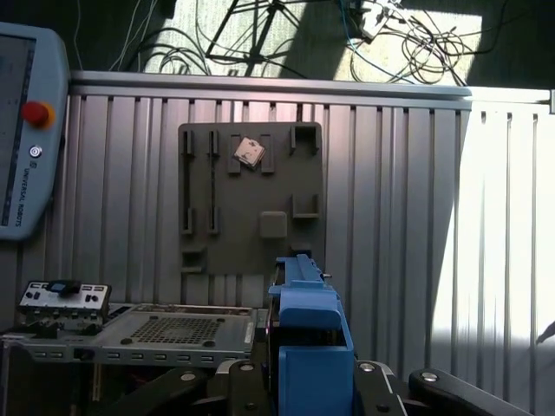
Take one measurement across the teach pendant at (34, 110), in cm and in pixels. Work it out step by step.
Physical span ≈ 27.9 cm
Endpoints: (34, 27), (34, 229)
Span in pixels = 229 − 27 = 202 px
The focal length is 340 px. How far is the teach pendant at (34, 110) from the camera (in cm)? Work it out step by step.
Distance = focal length × physical span / span in pixels = 340 × 27.9 / 202 = 47.0 cm
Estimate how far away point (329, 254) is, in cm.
50.1
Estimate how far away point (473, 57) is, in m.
1.376
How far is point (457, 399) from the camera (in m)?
0.098
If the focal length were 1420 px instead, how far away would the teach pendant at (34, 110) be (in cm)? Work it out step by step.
Distance = focal length × physical span / span in pixels = 1420 × 27.9 / 202 = 196.1 cm
